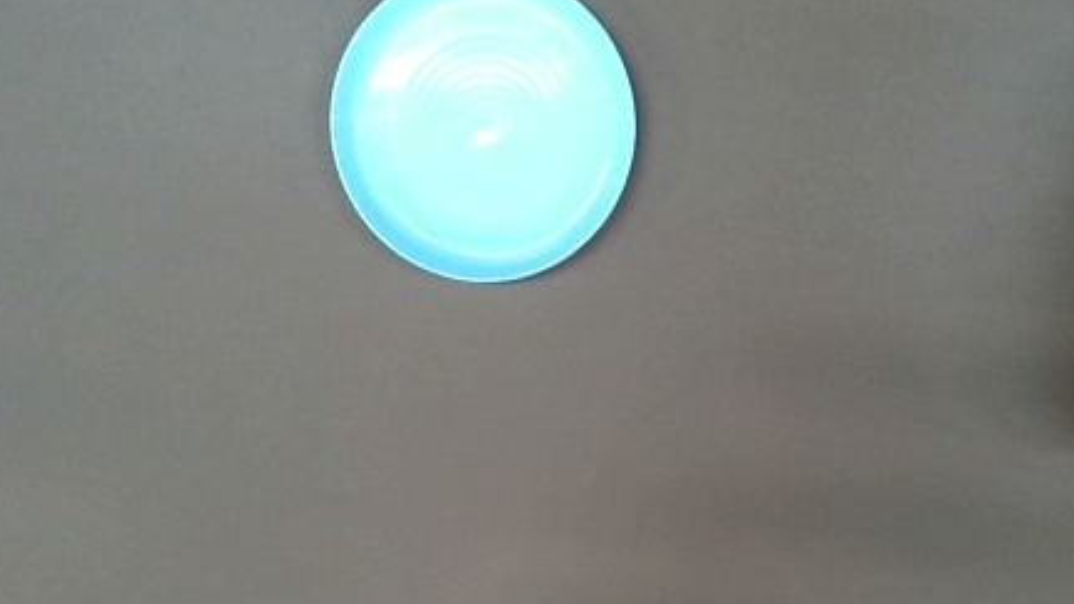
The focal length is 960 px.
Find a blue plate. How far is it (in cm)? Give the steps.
Location: (483, 102)
Opposite edges: (373, 12), (593, 233)
Apparent size = sqrt((593 - 373)^2 + (233 - 12)^2) = 312 px
Actual size ≈ 18.4 cm
Distance from the camera = focal length * actual size / apparent size = 960 * 18.4 / 312 = 56.6 cm
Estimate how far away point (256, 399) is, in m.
0.640
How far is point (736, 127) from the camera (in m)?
0.588
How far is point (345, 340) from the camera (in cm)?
62.8
